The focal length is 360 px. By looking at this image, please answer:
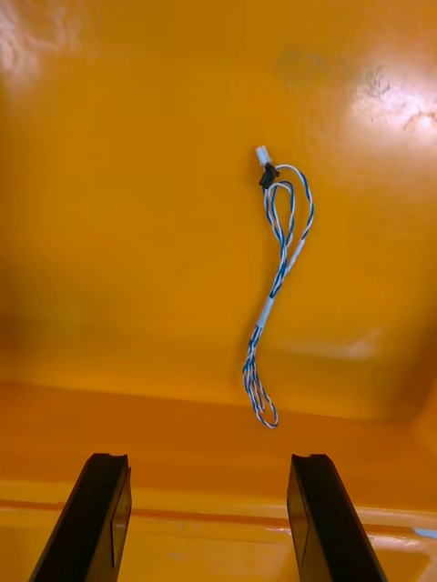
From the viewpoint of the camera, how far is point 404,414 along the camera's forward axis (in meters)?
0.258

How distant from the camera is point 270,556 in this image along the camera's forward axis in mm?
323

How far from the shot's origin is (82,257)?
0.200 meters

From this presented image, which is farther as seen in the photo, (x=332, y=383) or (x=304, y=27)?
(x=332, y=383)

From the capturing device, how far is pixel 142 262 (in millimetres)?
203

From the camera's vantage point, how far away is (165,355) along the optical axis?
229 mm

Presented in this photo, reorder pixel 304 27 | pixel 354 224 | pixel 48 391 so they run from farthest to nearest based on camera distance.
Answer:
pixel 48 391 → pixel 354 224 → pixel 304 27

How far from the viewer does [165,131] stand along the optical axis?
175 millimetres

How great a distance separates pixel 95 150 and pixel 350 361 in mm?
199

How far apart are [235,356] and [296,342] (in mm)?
40

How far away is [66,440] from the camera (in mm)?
204

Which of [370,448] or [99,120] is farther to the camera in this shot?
[370,448]

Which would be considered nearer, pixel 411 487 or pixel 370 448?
pixel 411 487

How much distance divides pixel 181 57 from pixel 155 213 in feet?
0.240

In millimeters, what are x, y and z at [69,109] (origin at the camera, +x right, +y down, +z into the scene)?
(-67, -87, 170)

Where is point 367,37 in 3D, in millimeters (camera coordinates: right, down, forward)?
(72, -116, 162)

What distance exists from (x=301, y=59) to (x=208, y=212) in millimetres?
83

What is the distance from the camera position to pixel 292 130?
6.98 inches

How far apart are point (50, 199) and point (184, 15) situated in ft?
0.352

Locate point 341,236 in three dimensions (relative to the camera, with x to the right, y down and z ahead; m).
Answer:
(0.073, -0.030, 0.201)

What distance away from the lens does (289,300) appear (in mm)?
216

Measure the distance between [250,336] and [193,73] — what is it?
0.147 meters

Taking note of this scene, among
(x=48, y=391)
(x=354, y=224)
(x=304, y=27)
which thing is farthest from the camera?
(x=48, y=391)
